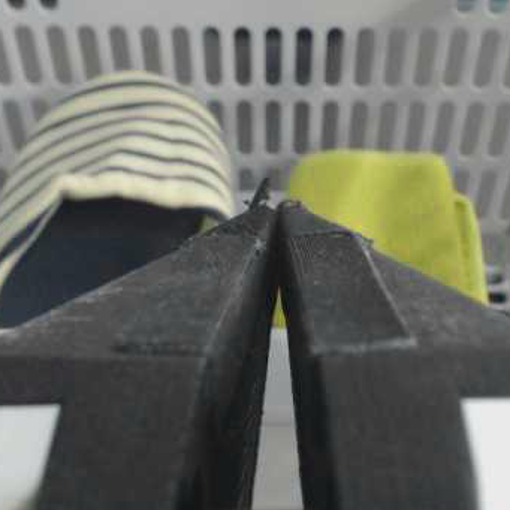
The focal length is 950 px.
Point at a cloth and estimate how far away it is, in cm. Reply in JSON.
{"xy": [397, 213], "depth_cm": 43.3}
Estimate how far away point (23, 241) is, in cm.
38.8
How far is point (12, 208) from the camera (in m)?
0.398
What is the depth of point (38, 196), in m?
0.384
